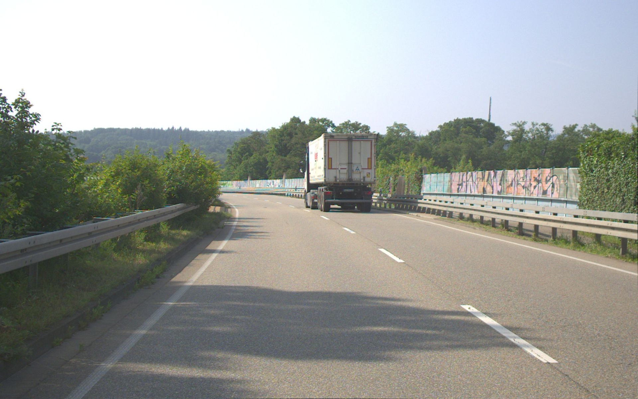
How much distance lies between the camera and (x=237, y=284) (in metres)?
17.2

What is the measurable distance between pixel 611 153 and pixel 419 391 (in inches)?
1109

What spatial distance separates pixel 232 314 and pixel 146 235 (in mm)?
10132

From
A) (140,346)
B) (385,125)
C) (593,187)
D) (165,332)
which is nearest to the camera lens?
(140,346)

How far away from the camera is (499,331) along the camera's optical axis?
467 inches

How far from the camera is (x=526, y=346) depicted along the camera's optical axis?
35.5 ft

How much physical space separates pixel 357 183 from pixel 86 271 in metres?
47.1

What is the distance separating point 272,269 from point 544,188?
26.7 meters

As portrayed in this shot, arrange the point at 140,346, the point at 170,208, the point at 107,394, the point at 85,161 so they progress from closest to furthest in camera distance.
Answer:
the point at 107,394 < the point at 140,346 < the point at 85,161 < the point at 170,208

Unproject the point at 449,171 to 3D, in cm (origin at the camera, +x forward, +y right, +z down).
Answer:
(7232, 842, -154)

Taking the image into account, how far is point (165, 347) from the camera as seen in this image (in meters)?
10.6

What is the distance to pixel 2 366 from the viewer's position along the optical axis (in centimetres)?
865

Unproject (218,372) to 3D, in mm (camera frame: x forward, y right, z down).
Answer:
(9270, -801, 1428)

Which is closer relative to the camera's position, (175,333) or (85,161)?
(175,333)

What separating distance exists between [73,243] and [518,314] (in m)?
5.45

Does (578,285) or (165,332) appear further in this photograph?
(578,285)

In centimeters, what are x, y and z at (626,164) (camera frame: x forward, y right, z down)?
(3432, 935, -92)

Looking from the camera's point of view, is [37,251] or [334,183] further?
[334,183]

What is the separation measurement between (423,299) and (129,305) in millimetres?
3864

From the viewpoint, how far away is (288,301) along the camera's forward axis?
48.5 feet

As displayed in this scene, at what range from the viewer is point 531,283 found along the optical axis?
1759 cm

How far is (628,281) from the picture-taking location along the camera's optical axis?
59.9 ft

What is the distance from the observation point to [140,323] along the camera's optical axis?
40.6ft
